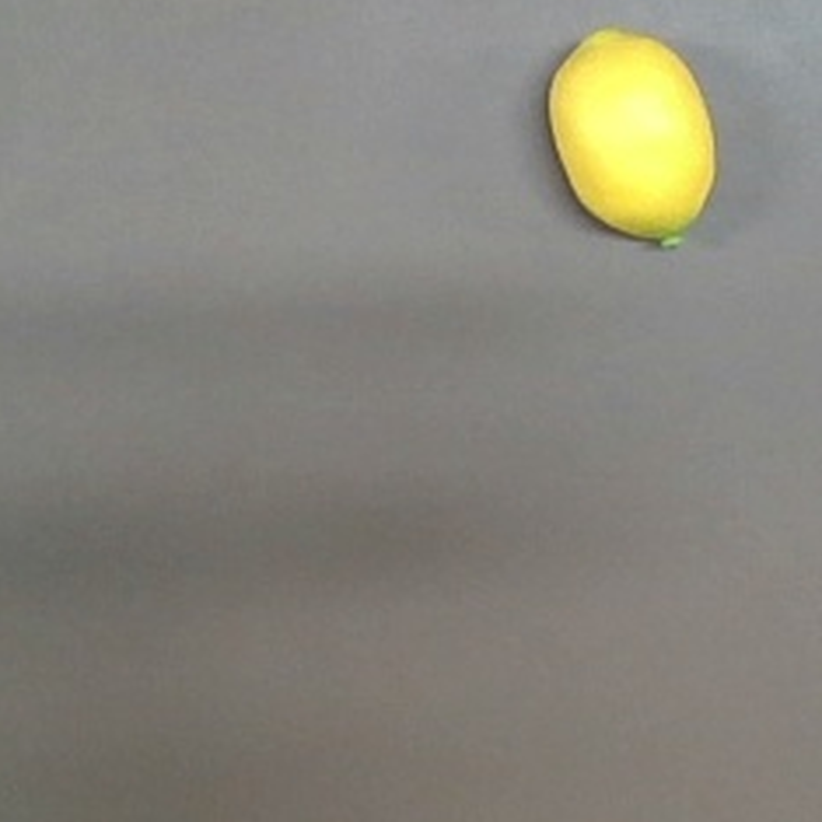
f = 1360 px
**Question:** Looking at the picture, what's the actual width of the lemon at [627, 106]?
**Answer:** 6.4 cm.

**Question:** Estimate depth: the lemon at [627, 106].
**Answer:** 53.0 cm.

